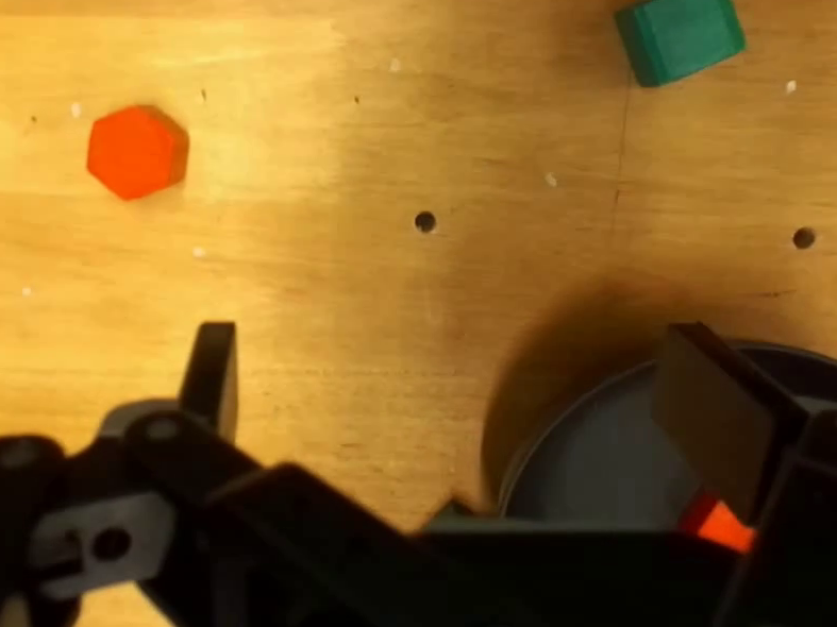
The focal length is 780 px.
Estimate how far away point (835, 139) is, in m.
0.322
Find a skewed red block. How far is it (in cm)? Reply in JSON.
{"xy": [138, 140], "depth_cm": 31.9}
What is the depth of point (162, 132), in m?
0.318
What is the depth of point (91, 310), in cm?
36.7
